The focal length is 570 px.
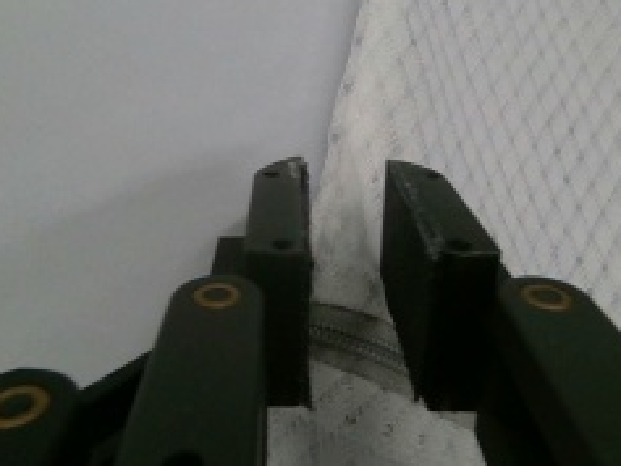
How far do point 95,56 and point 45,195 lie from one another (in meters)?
0.035

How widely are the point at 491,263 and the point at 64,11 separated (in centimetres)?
11.2

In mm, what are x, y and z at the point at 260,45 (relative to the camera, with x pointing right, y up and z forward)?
(-13, 49, 144)

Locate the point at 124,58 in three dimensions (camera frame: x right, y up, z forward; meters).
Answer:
(-0.044, 0.041, 0.131)

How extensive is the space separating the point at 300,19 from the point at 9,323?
102 mm

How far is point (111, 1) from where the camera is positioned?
133mm

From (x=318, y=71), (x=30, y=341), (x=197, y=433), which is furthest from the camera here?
(x=318, y=71)

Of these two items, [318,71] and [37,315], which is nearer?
[37,315]

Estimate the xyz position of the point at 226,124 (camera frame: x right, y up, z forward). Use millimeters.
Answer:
(-20, 26, 136)

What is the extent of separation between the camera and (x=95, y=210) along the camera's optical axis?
12.2cm

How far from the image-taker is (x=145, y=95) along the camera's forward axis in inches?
5.16

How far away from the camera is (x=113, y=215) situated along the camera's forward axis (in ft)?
0.404

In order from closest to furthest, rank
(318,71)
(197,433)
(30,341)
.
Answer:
(197,433) → (30,341) → (318,71)

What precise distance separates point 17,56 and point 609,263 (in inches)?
6.85

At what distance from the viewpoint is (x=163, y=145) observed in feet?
0.427

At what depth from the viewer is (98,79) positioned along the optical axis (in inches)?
5.05

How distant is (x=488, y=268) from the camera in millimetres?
80

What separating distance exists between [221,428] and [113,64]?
101 mm

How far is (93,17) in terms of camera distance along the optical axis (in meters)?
0.131

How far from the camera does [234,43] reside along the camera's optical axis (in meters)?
0.142

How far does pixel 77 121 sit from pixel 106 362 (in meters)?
0.053
